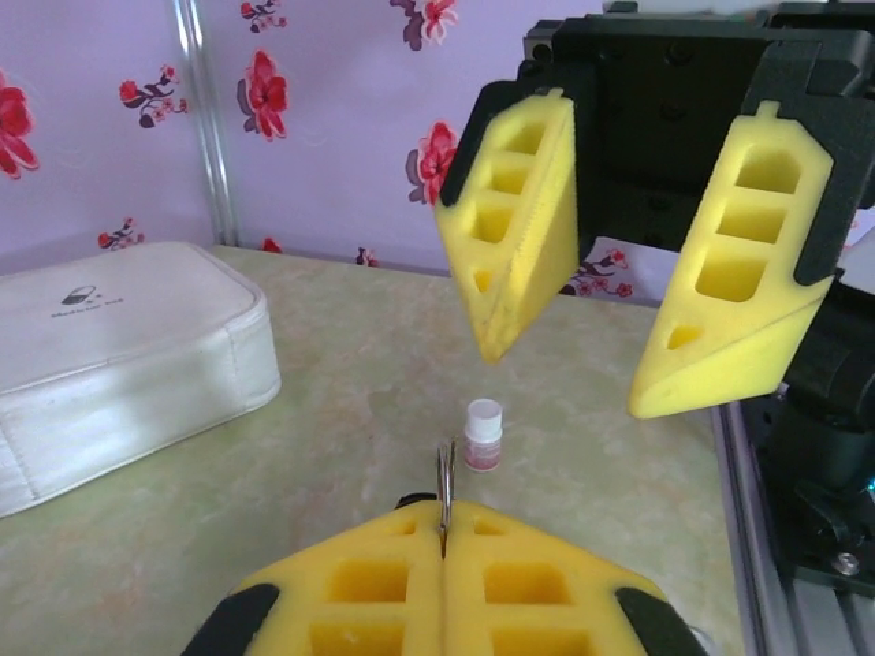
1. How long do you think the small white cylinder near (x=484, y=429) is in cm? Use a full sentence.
The actual length of the small white cylinder near (x=484, y=429) is close to 5.7 cm.
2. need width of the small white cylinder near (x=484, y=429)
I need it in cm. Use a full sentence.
The estimated width of the small white cylinder near (x=484, y=429) is 2.7 cm.
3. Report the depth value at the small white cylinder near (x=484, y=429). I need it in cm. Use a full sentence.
Along the camera's viewing axis, the small white cylinder near (x=484, y=429) is 39.0 cm out.
